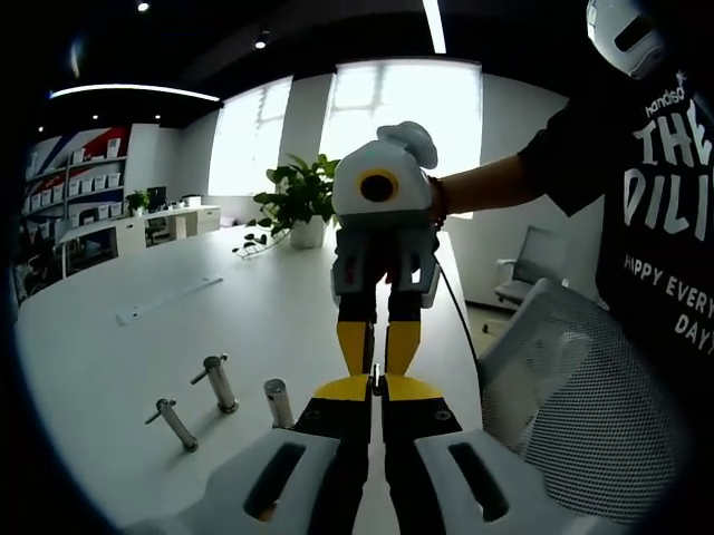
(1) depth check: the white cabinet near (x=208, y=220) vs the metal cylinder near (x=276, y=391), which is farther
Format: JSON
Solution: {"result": "white cabinet"}
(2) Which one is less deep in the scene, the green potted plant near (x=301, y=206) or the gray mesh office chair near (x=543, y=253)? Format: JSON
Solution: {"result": "green potted plant"}
